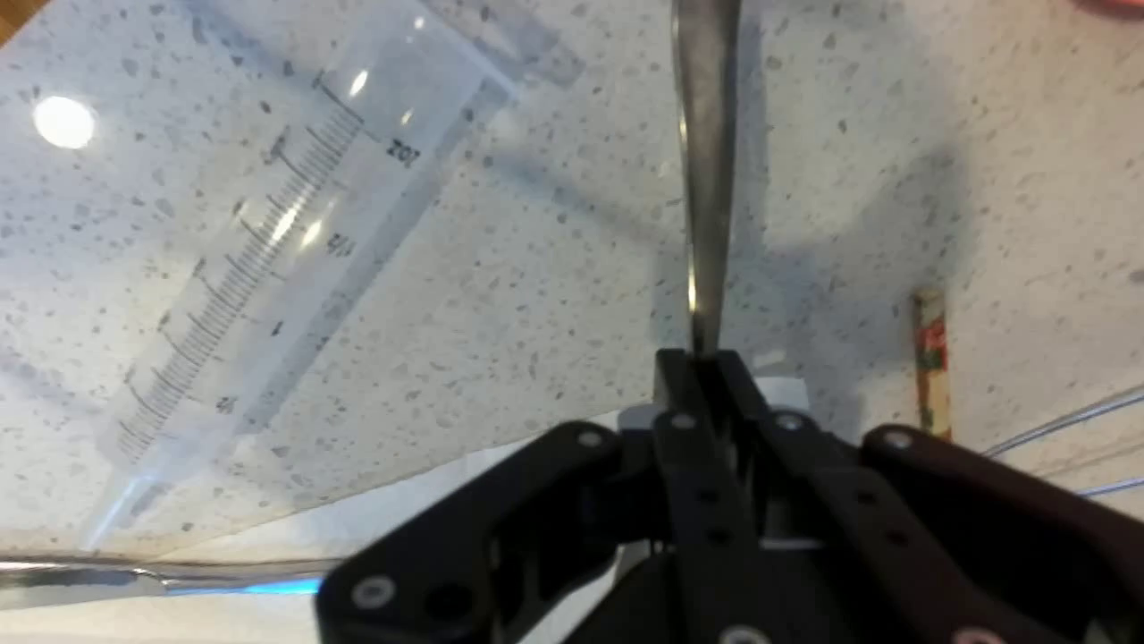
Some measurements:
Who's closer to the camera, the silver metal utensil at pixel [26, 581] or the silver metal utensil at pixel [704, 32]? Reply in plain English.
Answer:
Depth-wise, of the silver metal utensil at pixel [26, 581] and the silver metal utensil at pixel [704, 32], the nearer is the silver metal utensil at pixel [704, 32].
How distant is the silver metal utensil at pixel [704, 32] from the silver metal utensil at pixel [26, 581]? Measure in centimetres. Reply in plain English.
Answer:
A straight line from the silver metal utensil at pixel [26, 581] to the silver metal utensil at pixel [704, 32] would be 24.7 centimeters long.
